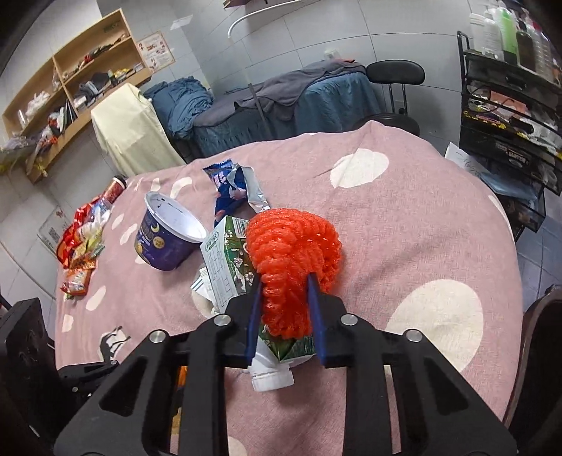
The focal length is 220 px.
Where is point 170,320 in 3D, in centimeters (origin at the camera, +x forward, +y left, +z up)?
(19.6, 12.6, -10.3)

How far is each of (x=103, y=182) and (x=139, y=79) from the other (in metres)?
1.030

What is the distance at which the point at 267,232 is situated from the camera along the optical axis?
127mm

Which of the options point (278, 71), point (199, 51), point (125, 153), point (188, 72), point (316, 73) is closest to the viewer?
point (316, 73)

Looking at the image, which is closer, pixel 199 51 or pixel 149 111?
pixel 149 111

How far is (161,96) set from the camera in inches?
69.84

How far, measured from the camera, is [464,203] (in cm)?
14.0

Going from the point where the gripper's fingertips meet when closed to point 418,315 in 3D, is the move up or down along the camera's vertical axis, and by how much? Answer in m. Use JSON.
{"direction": "down", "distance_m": 0.019}

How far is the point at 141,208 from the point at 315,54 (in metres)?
1.385

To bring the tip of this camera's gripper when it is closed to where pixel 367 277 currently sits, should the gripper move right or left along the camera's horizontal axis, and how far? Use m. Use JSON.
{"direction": "right", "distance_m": 0.056}

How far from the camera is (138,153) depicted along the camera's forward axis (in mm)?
1219

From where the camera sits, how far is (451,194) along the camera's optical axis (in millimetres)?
150

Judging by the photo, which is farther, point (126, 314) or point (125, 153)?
point (125, 153)

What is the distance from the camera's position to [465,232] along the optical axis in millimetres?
123

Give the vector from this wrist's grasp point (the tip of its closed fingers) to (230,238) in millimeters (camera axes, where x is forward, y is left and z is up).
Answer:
(26, 42, 27)

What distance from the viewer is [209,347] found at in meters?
0.062

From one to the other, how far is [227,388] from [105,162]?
2266 mm

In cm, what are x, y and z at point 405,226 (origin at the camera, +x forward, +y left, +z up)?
(14.7, -9.2, 0.0)

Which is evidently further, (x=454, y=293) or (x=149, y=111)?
(x=149, y=111)

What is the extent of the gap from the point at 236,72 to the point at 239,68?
0.107m

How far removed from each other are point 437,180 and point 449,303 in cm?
12.1

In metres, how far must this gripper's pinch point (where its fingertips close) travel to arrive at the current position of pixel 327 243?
0.038

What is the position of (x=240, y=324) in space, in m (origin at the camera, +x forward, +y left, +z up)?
(0.079, 0.018, -0.039)

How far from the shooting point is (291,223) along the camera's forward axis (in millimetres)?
128

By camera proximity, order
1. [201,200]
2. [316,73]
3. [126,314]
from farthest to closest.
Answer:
[316,73] → [201,200] → [126,314]

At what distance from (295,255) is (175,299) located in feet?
0.564

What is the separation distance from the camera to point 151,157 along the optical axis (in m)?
1.291
